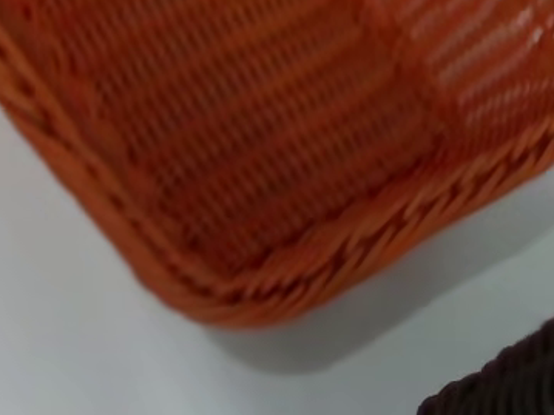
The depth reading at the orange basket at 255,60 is 415 millimeters.
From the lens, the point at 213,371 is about 363 millimeters away.
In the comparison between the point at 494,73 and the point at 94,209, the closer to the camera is the point at 94,209.
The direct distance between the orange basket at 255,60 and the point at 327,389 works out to 147 millimeters.
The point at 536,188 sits 421 millimeters from the camera.
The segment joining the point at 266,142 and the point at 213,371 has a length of 100 millimeters.
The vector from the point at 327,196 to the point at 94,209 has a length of 128 millimeters.
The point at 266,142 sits 400 millimeters from the camera.
